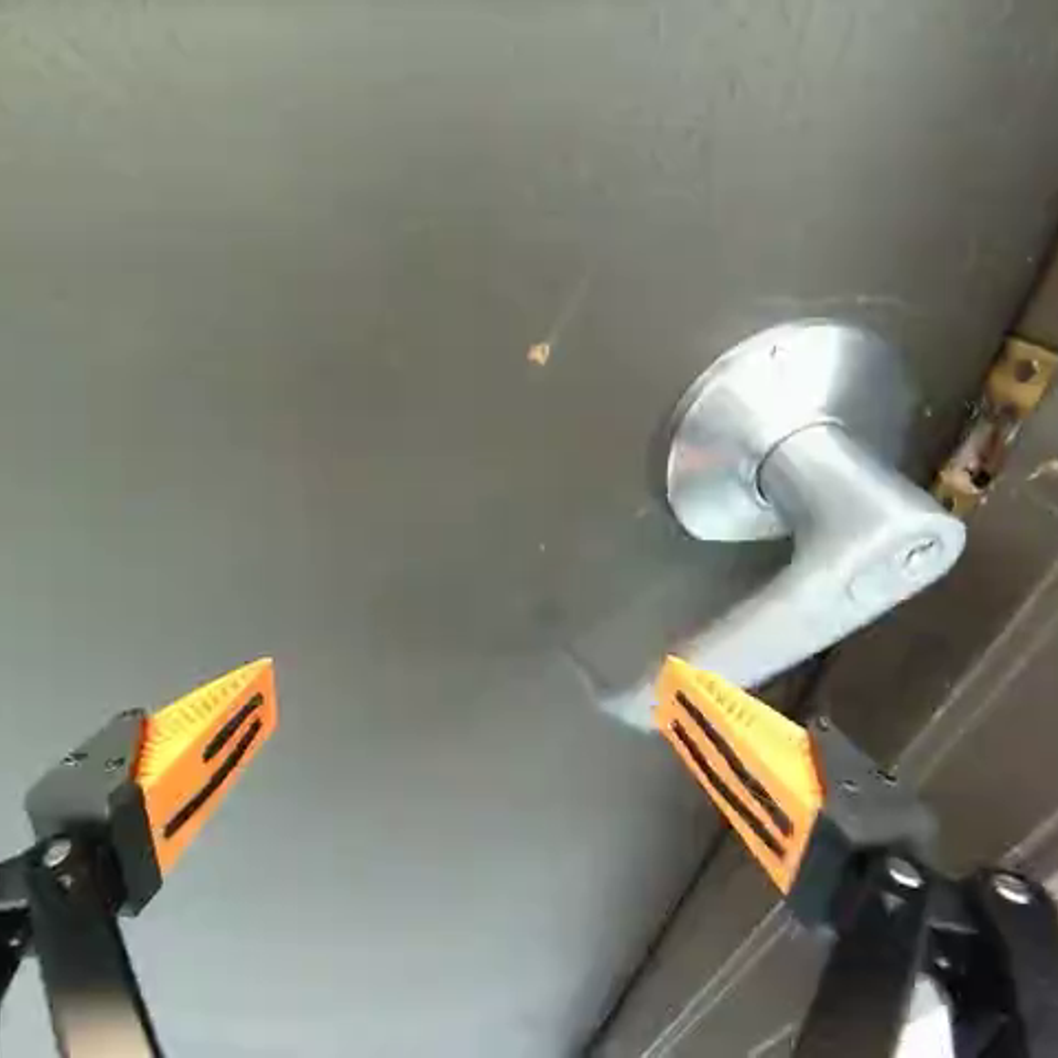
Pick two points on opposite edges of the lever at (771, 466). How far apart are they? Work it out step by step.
Real size ≈ 9.4 cm
Edge pixels: (729, 351), (836, 640)
Size in pixels = √((836 − 729)² + (640 − 351)²) = 308 px
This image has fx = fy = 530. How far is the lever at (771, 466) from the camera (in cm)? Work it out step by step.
Depth = focal length × real size ÷ size in pixels = 530 × 9.4 ÷ 308 = 16.2 cm
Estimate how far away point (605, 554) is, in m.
0.197
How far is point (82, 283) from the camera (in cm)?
14.8
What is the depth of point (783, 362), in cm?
15.7
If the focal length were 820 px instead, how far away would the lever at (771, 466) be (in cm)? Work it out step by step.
Depth = focal length × real size ÷ size in pixels = 820 × 9.4 ÷ 308 = 25.0 cm
